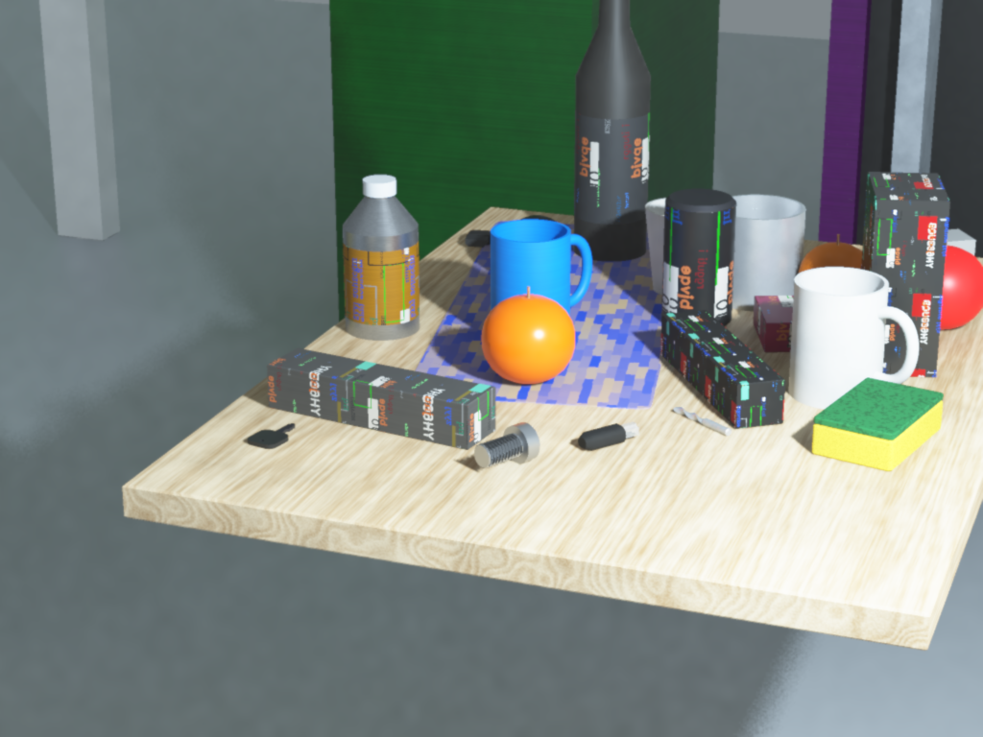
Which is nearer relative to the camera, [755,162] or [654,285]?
[654,285]

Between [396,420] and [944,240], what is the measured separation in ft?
1.63

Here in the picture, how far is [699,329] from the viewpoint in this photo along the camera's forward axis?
1814mm

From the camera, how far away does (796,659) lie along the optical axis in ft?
8.92

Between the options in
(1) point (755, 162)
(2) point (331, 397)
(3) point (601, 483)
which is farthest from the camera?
(1) point (755, 162)

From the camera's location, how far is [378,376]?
5.614ft

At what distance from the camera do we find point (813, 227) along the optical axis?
4536 millimetres

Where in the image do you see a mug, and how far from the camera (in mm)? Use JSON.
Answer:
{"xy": [842, 334], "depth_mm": 1721}

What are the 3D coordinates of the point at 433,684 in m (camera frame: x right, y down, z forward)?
(-0.075, 0.408, 2.661)

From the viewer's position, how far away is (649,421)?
172.3cm

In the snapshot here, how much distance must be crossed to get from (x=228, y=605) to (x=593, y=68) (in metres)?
1.12

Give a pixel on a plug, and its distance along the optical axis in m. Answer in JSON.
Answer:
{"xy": [478, 238], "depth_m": 2.168}

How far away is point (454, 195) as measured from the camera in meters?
3.52

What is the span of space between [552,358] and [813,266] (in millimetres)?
324

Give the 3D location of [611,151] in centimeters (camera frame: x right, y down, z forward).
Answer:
(12.1, -21.9, 208.3)

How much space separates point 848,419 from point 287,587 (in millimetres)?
1427

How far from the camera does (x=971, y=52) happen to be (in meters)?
3.11

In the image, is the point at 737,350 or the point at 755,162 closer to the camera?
the point at 737,350

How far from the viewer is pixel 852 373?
1.73 metres
